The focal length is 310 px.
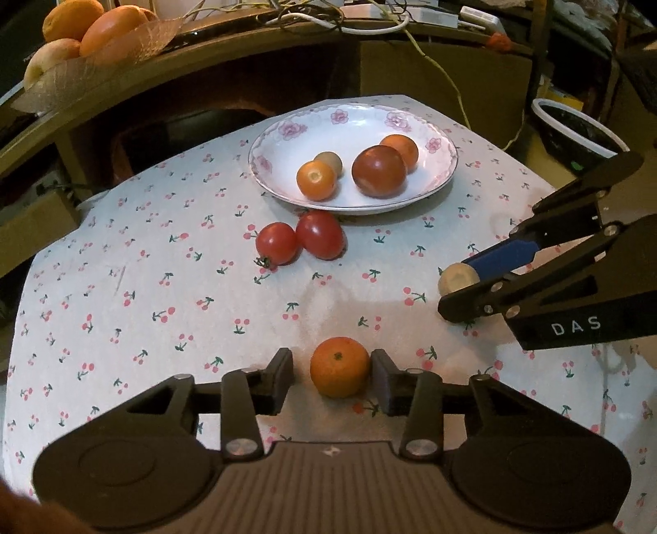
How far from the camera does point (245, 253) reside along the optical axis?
8.72 inches

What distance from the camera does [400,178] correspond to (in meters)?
0.220

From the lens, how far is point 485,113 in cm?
47.7

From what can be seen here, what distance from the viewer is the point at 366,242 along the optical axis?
22.0 cm

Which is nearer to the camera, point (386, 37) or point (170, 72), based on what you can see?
point (170, 72)

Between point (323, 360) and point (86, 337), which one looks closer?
point (323, 360)

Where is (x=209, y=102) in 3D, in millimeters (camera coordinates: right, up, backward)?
(-165, 246, -337)

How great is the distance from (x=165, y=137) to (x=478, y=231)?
16.79 inches

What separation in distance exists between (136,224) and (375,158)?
23.0cm

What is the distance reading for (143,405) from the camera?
0.238 ft

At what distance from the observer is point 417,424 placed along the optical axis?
2.72 inches

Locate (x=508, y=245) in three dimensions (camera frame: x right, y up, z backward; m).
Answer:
(0.103, 0.023, -0.155)

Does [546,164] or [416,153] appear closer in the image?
[416,153]

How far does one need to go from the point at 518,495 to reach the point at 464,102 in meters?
0.583

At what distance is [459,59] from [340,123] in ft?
0.992

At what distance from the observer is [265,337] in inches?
7.10

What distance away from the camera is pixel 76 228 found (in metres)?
0.262

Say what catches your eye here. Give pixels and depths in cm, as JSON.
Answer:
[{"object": "dark red tomato", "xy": [378, 170], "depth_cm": 21.5}, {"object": "floral plate", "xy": [361, 123], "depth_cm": 29.9}, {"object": "small orange", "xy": [340, 366], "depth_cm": 13.7}]
